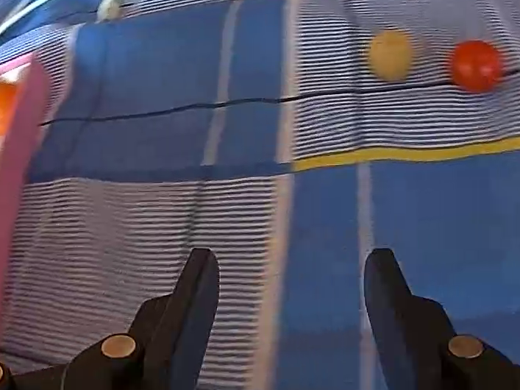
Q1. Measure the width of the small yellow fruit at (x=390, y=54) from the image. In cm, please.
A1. 2.6 centimetres.

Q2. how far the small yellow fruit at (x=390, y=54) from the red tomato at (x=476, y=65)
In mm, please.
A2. 46 millimetres.

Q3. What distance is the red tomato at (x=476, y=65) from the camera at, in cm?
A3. 21.2 centimetres.

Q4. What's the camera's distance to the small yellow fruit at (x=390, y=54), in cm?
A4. 23.2 centimetres.

